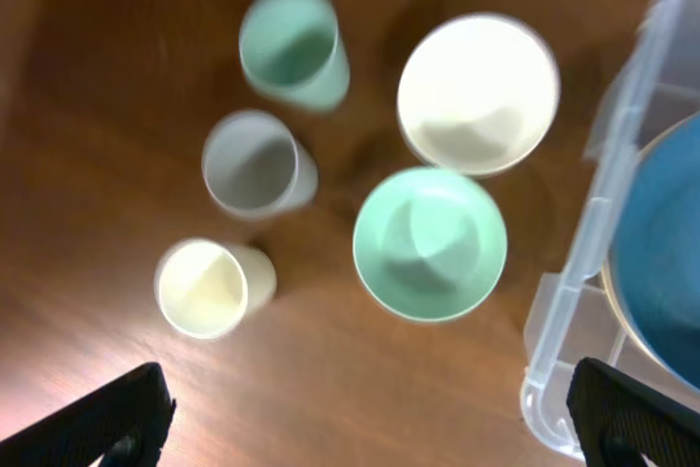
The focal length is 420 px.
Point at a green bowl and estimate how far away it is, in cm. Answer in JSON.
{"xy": [429, 232], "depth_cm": 37.7}
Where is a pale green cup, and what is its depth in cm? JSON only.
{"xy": [293, 59], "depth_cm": 37.7}
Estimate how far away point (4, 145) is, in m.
0.470
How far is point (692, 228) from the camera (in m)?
0.316
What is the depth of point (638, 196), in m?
0.307
